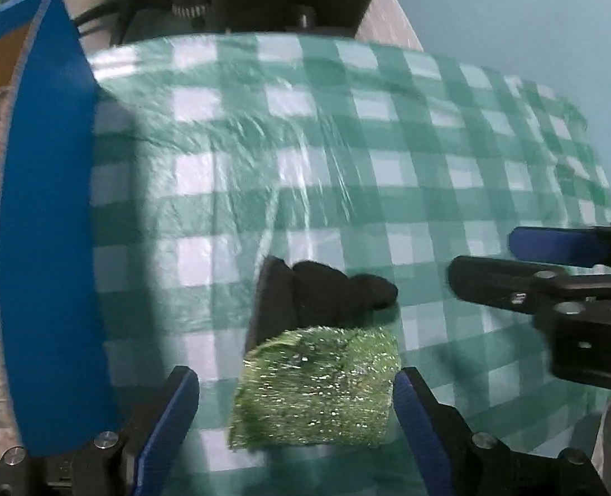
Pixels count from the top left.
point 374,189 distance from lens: 0.239 m
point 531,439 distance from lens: 0.218 m
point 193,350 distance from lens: 0.189 m
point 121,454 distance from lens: 0.063 m
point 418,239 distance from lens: 0.237 m
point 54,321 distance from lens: 0.120 m
